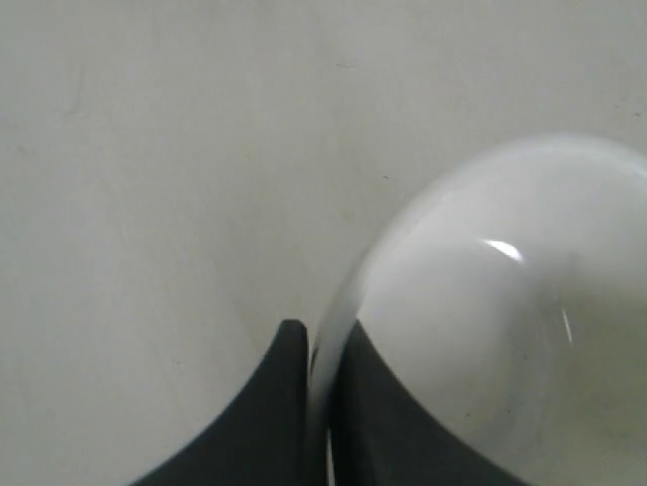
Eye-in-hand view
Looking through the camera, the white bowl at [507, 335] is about 6.2 in away.
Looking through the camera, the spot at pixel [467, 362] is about 6.0 in away.
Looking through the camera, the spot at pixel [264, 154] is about 10.8 in away.
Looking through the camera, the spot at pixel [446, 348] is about 6.0 in away.
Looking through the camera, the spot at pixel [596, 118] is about 13.0 in away.
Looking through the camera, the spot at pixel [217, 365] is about 9.8 in away.
